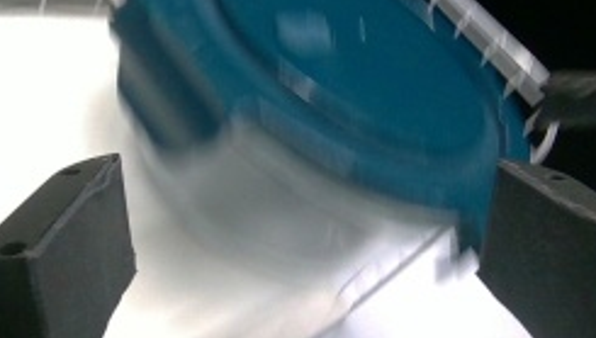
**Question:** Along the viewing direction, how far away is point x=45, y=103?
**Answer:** 44.0 cm

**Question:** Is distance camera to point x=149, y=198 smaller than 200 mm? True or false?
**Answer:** false

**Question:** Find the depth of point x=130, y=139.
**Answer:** 45.8 cm

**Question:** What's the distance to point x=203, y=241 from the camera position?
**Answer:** 42.7 cm

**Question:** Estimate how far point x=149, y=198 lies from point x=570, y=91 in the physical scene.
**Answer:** 30.9 cm

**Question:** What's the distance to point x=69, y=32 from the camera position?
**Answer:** 51.4 cm

